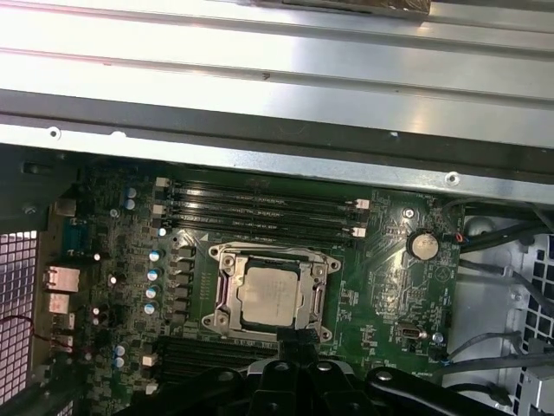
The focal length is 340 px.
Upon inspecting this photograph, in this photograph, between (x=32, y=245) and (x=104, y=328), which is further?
(x=104, y=328)

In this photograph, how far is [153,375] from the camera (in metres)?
0.262

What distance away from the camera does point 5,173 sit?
0.170 metres

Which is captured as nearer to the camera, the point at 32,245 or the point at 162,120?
the point at 162,120

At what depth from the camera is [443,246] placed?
0.268 meters

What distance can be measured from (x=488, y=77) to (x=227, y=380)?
0.312m

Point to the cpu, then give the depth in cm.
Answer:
(270, 294), 26.3 cm

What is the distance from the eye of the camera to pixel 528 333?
0.270 metres

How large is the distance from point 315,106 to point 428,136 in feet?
0.621

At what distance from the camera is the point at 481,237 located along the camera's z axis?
27.6cm

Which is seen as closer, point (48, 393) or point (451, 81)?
point (48, 393)

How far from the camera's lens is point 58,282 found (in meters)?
0.245

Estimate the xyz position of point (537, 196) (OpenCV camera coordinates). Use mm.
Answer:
(90, -6, 117)

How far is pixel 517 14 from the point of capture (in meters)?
0.283

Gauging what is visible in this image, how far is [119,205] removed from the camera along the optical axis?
0.893ft

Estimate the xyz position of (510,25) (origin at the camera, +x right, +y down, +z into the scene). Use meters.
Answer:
(0.195, -0.156, 0.283)

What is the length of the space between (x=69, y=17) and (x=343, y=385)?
341 mm

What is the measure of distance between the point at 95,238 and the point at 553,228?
0.350 meters
